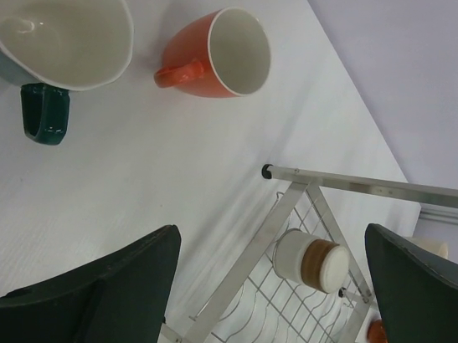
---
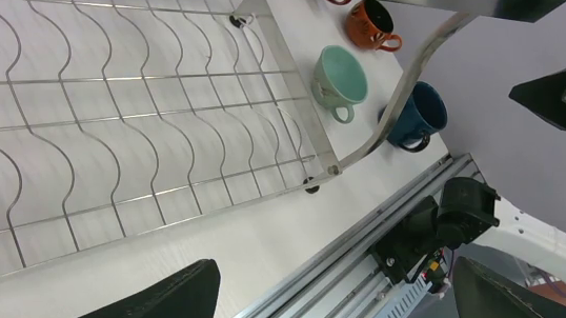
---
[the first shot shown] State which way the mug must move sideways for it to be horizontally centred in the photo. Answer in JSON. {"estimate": "left"}
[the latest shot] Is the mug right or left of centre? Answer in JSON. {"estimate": "right"}
